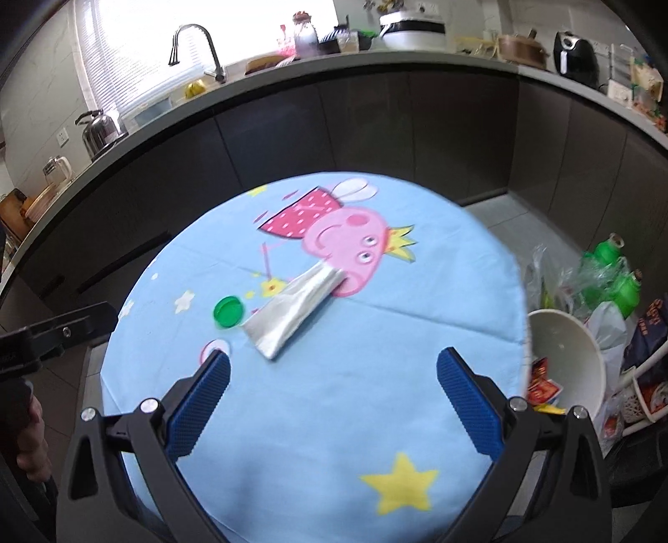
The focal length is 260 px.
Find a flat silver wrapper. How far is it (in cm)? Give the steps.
Pixel: (295, 310)
Edge pixels: (254, 344), (332, 266)
Span in pixels = √((332 - 254)² + (344 - 266)²) = 110 px
Actual span ≈ 11.1 cm
Distance from the camera = focal length · actual span / span in pixels = 260 · 11.1 / 110 = 26.2 cm
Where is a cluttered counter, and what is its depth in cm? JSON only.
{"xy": [376, 75], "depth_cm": 66.4}
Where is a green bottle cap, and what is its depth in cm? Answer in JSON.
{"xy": [228, 312], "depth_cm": 27.0}
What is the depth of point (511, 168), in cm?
111.3
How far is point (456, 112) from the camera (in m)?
0.823
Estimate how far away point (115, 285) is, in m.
0.861
